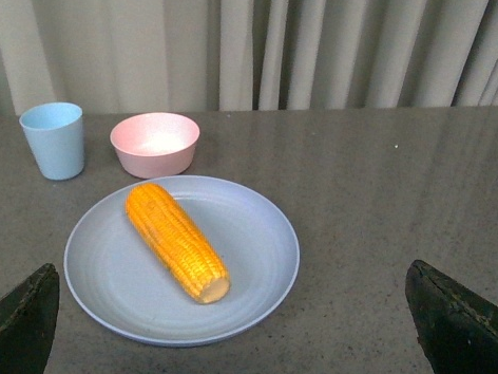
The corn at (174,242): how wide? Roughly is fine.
5 cm.

